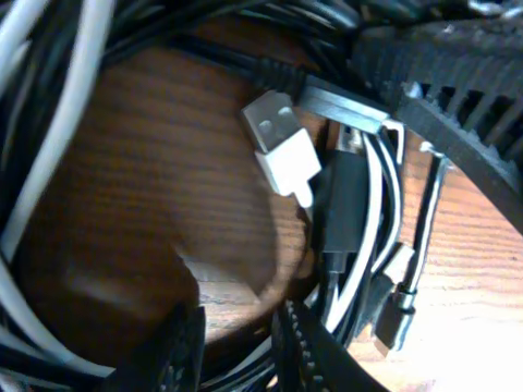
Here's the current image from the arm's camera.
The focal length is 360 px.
Input: Distance the end effector must still advance to draw level with the white USB plug?
Output: About 1.6 centimetres
Input: How much do the fingers need to go left or right to get in line with the white USB plug?
Output: Right by 1.3 centimetres
Input: Looking through the gripper camera, what's the vertical distance between the gripper's aim line and the white USB plug?
Output: Up by 4.2 centimetres
